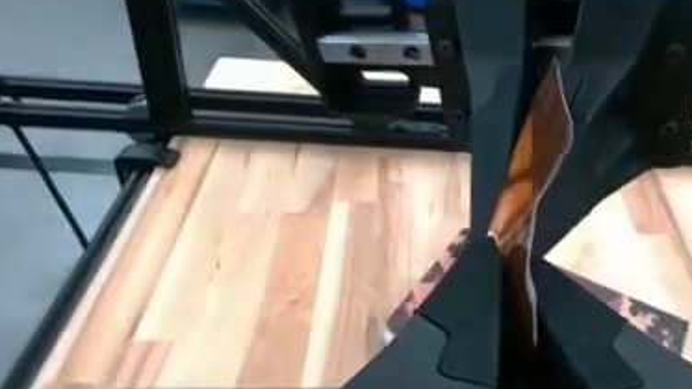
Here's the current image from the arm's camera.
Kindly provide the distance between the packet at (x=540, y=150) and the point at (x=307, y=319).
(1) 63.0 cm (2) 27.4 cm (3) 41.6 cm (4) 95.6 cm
3
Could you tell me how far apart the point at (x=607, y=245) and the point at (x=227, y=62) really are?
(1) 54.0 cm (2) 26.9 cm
1
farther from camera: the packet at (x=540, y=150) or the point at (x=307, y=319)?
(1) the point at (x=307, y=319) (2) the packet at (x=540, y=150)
1
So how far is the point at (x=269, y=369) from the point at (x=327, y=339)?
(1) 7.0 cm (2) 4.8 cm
2
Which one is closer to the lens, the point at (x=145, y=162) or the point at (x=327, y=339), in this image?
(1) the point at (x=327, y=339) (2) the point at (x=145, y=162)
1
